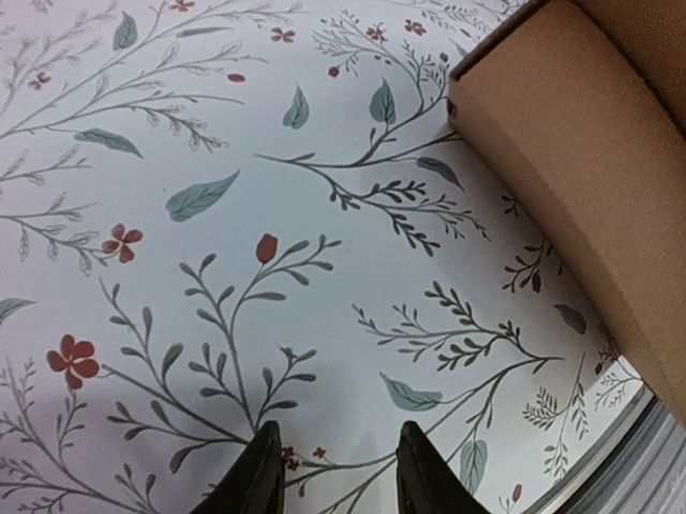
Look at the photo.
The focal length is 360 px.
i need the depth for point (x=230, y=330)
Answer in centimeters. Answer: 12.0
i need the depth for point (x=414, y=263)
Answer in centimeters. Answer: 14.9
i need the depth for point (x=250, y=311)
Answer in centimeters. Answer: 12.4
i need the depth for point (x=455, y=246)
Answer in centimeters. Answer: 15.8
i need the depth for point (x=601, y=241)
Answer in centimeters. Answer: 12.0
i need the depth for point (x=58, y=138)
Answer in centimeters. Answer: 11.8
